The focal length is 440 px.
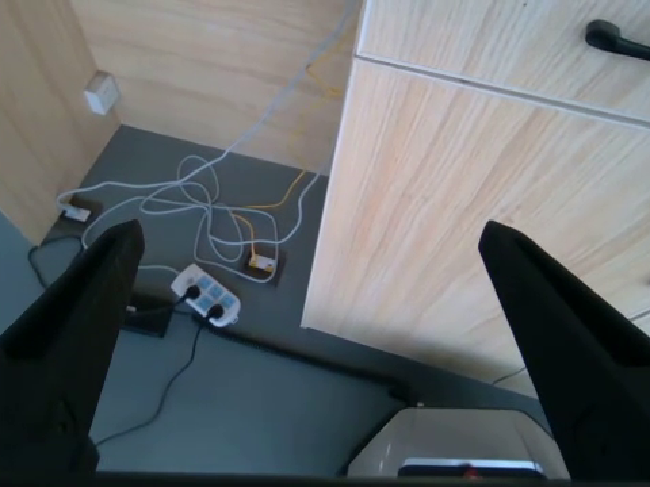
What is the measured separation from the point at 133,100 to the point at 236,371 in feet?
2.426

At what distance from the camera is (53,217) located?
1040mm

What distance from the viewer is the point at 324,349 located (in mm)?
1008

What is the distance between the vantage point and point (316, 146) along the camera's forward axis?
44.09 inches

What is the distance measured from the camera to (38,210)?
0.986 m

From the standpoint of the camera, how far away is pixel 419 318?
80.4 centimetres

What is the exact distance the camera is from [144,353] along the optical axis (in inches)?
37.11

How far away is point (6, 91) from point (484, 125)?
35.11 inches

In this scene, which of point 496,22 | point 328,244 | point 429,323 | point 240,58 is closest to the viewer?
point 496,22

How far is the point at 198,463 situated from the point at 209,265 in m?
0.428

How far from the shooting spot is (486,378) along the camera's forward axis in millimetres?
971

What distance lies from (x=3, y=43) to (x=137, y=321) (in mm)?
610

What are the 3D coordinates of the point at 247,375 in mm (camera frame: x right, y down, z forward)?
(-169, 286, 957)

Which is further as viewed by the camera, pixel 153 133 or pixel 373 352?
pixel 153 133

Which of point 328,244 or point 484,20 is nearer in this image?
point 484,20

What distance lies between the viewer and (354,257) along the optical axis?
68.1 cm

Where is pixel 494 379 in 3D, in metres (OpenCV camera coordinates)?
(0.355, 0.285, 0.969)

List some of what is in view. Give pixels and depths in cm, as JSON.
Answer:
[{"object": "power strip", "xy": [210, 292], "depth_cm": 99.8}]
